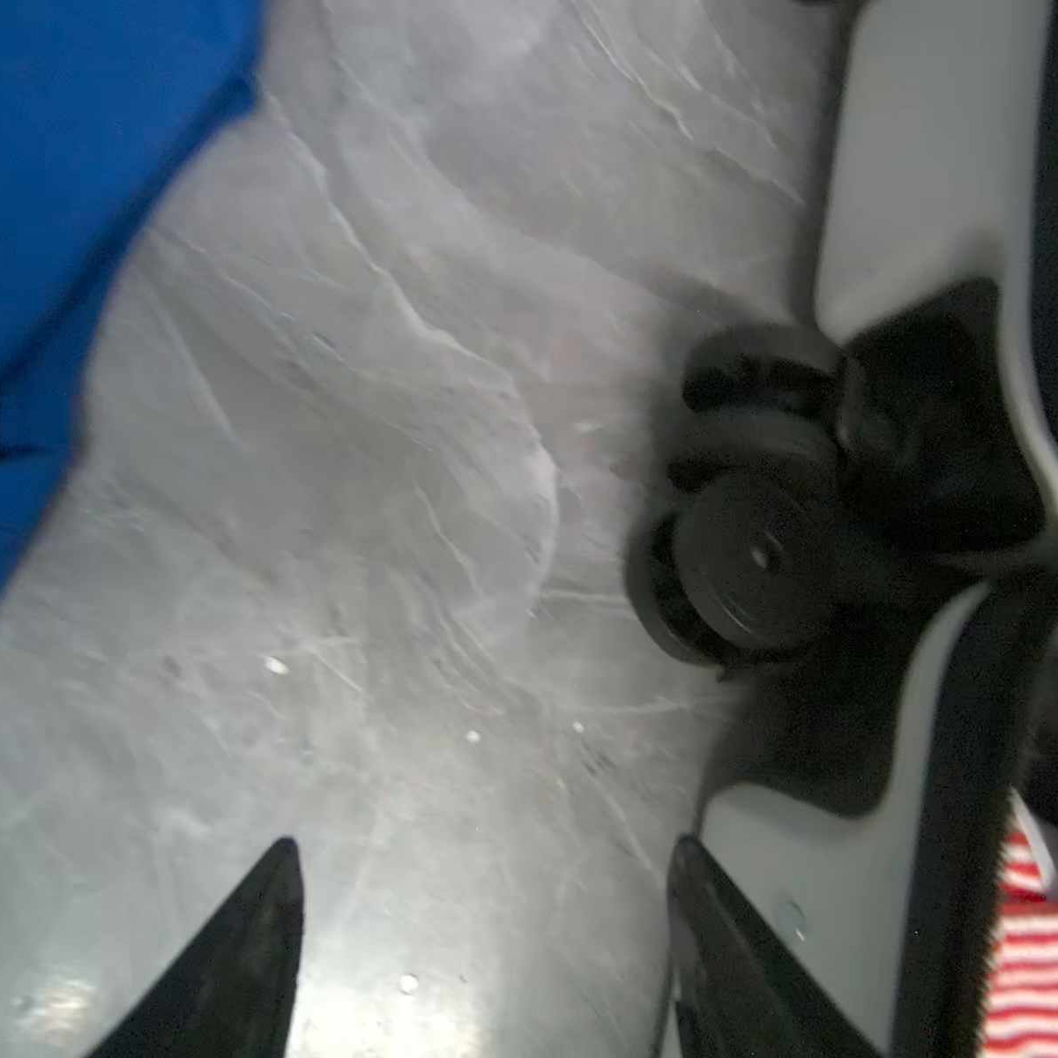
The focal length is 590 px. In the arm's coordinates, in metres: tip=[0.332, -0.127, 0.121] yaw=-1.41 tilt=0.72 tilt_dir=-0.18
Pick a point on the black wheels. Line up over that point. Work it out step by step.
Black wheels: pixel (746, 540)
Where the gripper would land: (396, 766)
Offset right in the picture ≈ 0.108 m
Offset up in the picture ≈ 0.069 m
Picture right, in the arm's axes = (cos(yaw), sin(yaw)) = (cos(-1.41), sin(-1.41)) = (0.160, -0.987)
Picture up, in the arm's axes = (-sin(yaw), cos(yaw)) = (0.987, 0.160)
Move = offset right · picture right + offset up · picture up = 0.108 · (0.160, -0.987) + 0.069 · (0.987, 0.160) = (0.085, -0.096) m
Goal = tip + move = (0.332, -0.127) + (0.085, -0.096) = (0.417, -0.223) m
Distance to move = √(0.085² + (-0.096)²) = 0.128 m
Lined up to begin with (within 0.02 m)? 0.128 ≥ 0.02, so no
